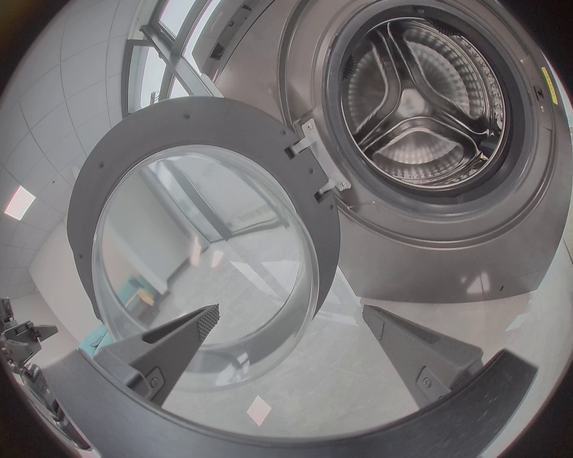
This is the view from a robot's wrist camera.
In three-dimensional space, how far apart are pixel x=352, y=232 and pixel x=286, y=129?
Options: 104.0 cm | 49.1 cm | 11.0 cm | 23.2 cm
23.2 cm
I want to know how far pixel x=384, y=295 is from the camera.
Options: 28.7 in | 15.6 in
15.6 in
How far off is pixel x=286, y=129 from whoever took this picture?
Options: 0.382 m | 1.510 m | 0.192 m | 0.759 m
0.192 m
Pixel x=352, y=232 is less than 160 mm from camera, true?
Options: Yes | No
No
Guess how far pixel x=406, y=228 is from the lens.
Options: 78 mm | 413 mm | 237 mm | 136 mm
237 mm
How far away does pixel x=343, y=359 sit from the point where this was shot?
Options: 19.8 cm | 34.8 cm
34.8 cm
